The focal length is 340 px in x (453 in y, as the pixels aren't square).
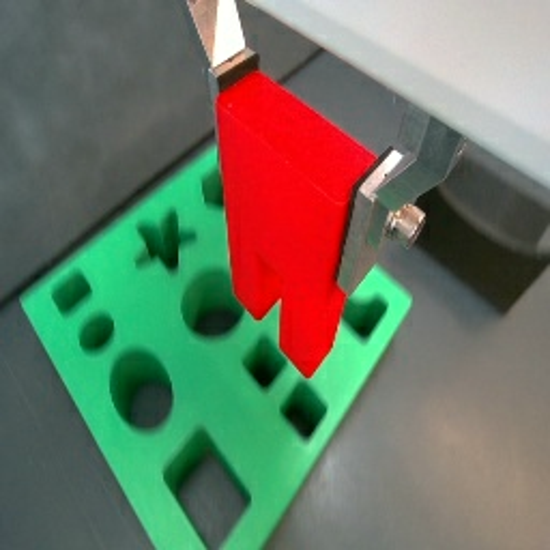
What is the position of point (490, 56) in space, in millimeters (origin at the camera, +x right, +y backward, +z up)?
(39, -58, 29)

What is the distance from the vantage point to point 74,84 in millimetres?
342

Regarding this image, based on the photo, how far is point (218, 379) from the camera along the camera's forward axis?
24.6 centimetres

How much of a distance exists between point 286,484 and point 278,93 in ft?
0.579

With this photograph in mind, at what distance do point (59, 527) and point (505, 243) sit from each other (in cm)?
40.7

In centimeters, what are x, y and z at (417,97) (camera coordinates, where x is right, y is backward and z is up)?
(3.0, -6.8, 2.7)

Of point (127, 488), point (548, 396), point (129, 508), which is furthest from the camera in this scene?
point (548, 396)

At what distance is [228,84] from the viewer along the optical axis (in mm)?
137

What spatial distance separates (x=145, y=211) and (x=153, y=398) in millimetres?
129

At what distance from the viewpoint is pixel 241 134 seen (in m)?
0.130

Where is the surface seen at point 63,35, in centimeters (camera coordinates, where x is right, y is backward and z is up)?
(-20.5, -33.3, 18.1)

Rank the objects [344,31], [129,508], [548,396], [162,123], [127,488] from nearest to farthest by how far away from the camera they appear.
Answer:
1. [344,31]
2. [127,488]
3. [129,508]
4. [548,396]
5. [162,123]

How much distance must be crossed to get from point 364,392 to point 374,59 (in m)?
0.260

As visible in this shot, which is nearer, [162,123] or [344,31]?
[344,31]

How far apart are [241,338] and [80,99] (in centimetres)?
26.1

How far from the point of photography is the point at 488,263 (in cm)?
32.4

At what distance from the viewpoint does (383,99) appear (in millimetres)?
497

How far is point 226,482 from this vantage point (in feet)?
0.857

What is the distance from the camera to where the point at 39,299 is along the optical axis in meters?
0.269

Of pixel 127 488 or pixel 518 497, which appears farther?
pixel 518 497

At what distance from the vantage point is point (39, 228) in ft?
1.083

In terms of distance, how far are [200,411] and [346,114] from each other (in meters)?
0.379

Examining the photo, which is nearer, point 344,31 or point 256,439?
point 344,31
